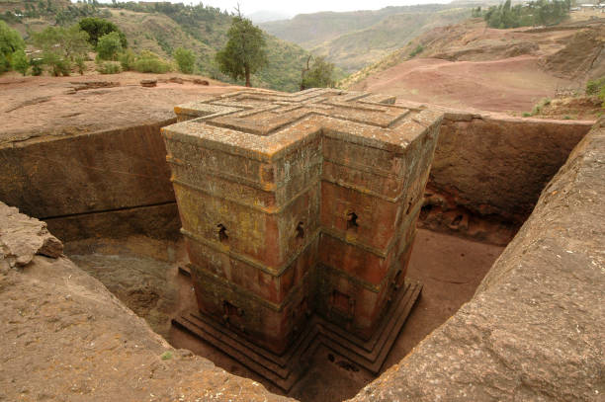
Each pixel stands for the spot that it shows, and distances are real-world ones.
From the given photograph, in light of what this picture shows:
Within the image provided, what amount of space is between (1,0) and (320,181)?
62243 mm

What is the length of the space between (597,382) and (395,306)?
21.8 feet

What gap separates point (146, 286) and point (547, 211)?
30.5 feet

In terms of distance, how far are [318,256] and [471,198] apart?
7153 mm

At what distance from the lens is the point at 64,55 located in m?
18.0

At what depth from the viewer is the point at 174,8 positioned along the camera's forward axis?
55.9 meters

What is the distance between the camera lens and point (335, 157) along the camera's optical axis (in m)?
5.76

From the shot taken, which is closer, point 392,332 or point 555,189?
point 555,189

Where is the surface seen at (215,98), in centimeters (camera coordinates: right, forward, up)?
(-230, 802, 271)

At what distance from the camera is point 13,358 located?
2.76 m

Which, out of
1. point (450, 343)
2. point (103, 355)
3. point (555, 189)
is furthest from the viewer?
point (555, 189)

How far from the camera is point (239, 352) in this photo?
7.35 metres

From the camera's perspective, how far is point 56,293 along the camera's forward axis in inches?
144

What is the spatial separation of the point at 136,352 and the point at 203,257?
3.92 metres

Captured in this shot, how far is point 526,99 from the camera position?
1518cm

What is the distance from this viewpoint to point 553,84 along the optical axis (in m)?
17.4

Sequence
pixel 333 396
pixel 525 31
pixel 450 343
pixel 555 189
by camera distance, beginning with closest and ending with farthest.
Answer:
pixel 450 343 → pixel 555 189 → pixel 333 396 → pixel 525 31

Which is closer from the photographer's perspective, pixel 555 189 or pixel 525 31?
pixel 555 189

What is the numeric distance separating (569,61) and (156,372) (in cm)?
2537

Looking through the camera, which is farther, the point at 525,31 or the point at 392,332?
the point at 525,31

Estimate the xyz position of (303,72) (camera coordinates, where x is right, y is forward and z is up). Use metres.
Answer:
(0.12, 23.70, 10.00)

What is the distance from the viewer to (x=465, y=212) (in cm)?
1169

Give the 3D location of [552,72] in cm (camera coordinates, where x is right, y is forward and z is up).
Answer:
(1541, 1880, 793)
